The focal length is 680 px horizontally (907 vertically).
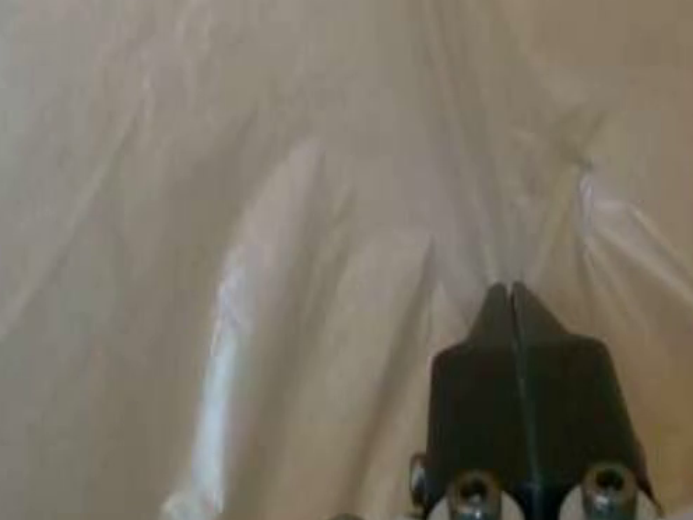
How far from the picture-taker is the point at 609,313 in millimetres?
164

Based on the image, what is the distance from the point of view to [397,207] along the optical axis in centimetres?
17.5

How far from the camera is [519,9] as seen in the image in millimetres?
173

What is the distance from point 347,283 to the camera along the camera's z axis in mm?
175

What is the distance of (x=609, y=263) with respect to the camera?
0.17 metres

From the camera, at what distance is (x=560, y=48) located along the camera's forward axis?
17.4cm

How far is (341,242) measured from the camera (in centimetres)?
17.6
